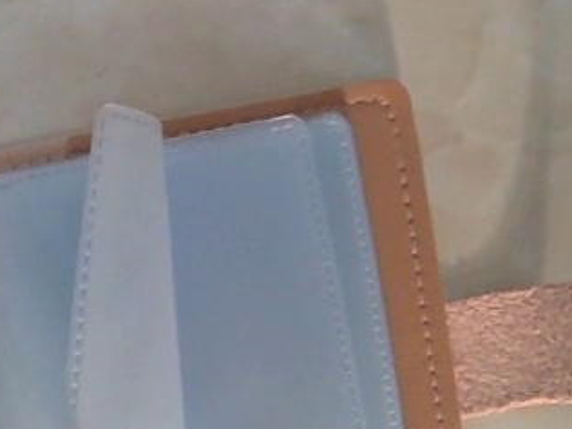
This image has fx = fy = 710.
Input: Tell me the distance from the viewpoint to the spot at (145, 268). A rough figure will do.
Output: 11 cm
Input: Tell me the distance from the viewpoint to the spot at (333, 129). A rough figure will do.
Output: 12 cm
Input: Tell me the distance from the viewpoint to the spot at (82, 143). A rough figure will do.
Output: 12 cm
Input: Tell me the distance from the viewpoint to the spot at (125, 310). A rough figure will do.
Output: 11 cm
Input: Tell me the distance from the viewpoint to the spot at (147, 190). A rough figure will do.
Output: 11 cm
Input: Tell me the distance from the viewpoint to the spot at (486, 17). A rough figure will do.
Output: 13 cm
